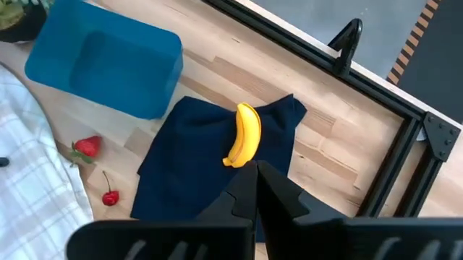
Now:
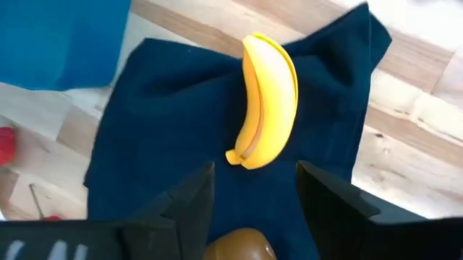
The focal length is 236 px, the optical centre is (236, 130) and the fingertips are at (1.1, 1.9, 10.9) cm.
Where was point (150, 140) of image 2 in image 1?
[182, 150]
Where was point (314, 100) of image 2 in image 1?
[268, 135]
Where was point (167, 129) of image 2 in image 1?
[194, 145]
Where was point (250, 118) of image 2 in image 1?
[237, 141]
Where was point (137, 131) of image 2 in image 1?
[176, 145]
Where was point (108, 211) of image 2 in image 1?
[151, 189]
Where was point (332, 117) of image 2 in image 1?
[277, 144]
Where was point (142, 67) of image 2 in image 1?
[185, 111]
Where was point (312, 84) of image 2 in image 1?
[268, 128]
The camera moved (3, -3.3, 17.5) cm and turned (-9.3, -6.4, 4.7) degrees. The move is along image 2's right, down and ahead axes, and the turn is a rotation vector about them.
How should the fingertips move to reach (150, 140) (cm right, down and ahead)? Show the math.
Same point in image 1: (182, 150)
Lens distortion: small
Corrected for the turn = (182, 150) rotated by (9.3, 6.4, -4.7) degrees = (209, 115)
Shift in x = 209 − 150 = 59 px
Pixels from centre = 209 − 236 = -27 px
Depth = (focal length × move right − pixels from centre × move ahead) / shift = (236 × 3 − (-27) × 17.5) / 59 = (708 − (-472.5)) / 59 = 1180.5 / 59 = 20.0 cm
Right of the camera = (x − centre x) × depth / focal length = (150 − 236) × 20.0 / 236 = -7.3 cm
Down from the camera = (y − centre y) × depth / focal length = (140 − 130) × 20.0 / 236 = 0.8 cm
Offset = (right, down, depth) − fingertips = (-7.3, 0.8, 20.0) − (1.1, 1.9, 10.9) = (-8.4, -1.1, 9.1) cm
Between the fingers? no
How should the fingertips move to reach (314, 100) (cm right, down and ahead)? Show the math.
Same point in image 1: (268, 135)
Lens distortion: small
Corrected for the turn = (268, 135) rotated by (9.3, 6.4, -4.7) degrees = (295, 92)
Shift in x = 295 − 314 = -19 px
Pixels from centre = 295 − 236 = 59 px
Depth = (focal length × move right − pixels from centre × move ahead) / shift = (236 × 3 − 59 × 17.5) / (-19) = (708 − 1032.5) / (-19) = -324.5 / (-19) = 17.1 cm
Right of the camera = (x − centre x) × depth / focal length = (314 − 236) × 17.1 / 236 = 5.7 cm
Down from the camera = (y − centre y) × depth / focal length = (100 − 130) × 17.1 / 236 = -2.2 cm
Offset = (right, down, depth) − fingertips = (5.7, -2.2, 17.1) − (1.1, 1.9, 10.9) = (4.6, -4.1, 6.2) cm
Between the fingers? no
